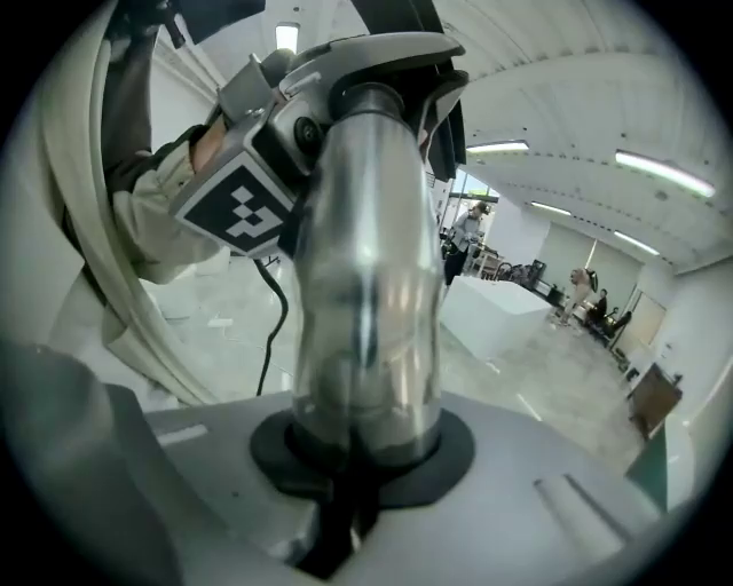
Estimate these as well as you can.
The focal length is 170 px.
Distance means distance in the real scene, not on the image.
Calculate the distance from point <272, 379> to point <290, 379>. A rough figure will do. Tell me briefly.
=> Just about 11cm.
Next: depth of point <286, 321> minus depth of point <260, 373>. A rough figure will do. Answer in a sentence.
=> The gap is 49cm.
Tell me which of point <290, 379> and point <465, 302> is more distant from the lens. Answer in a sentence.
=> Point <465, 302> is further away.
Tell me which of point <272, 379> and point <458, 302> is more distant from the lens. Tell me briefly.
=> Point <458, 302>, by depth.
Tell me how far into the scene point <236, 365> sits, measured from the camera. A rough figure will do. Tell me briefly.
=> Maybe 92cm.
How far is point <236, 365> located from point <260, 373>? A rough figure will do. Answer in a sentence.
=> My estimate is 18cm.
